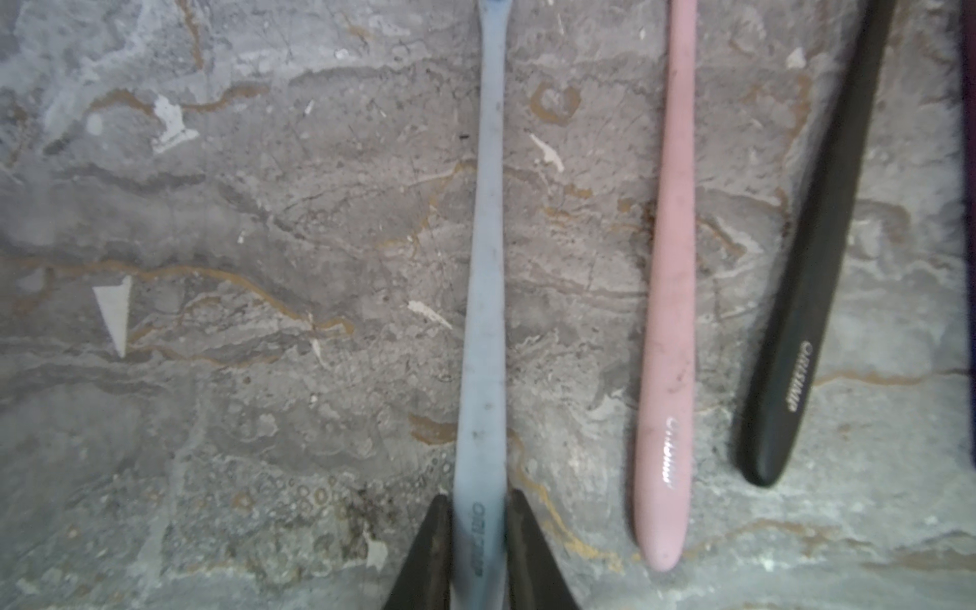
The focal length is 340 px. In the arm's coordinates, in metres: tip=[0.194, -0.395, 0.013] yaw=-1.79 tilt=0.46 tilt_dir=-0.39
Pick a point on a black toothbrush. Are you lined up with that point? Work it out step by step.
Black toothbrush: pixel (801, 308)
Spot straight below the gripper: (479, 505)
Error right in the picture ≈ 0.091 m
Error up in the picture ≈ 0.051 m
Picture right, in the arm's axes = (cos(yaw), sin(yaw)) = (cos(-1.79), sin(-1.79)) = (-0.217, -0.976)
Picture up, in the arm's axes = (-sin(yaw), cos(yaw)) = (0.976, -0.217)
Move = error right · picture right + error up · picture up = 0.091 · (-0.217, -0.976) + 0.051 · (0.976, -0.217) = (0.030, -0.100) m
Target = tip + move = (0.194, -0.395) + (0.030, -0.100) = (0.224, -0.495) m
Distance to move = √(0.030² + (-0.100)²) = 0.104 m
Lined up (within 0.02 m)? 0.104 ≥ 0.02, so no
